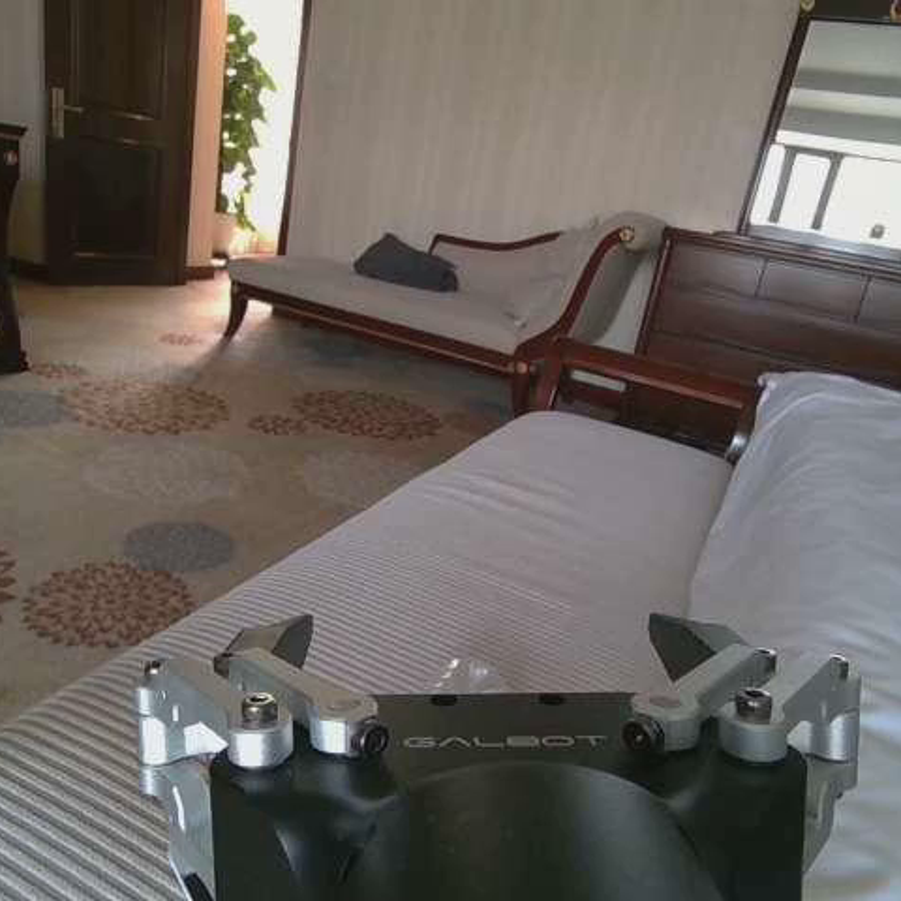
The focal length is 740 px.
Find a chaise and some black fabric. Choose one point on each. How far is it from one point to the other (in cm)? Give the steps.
Chaise: at (541, 290), depth ≈ 303.2 cm
Black fabric: at (391, 261), depth ≈ 350.7 cm
Offset across the image ≈ 69.1 cm
Depth offset = 350.7 - 303.2 = 47.5 cm
Total distance = sqrt(offset across the image^2 + depth offset^2) = sqrt(69.1^2 + 47.5^2) = 83.9 cm
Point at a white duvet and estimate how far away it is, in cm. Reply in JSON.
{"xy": [875, 535], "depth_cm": 69.5}
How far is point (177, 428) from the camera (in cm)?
232.0
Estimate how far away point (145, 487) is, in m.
1.902
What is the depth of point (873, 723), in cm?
40.9
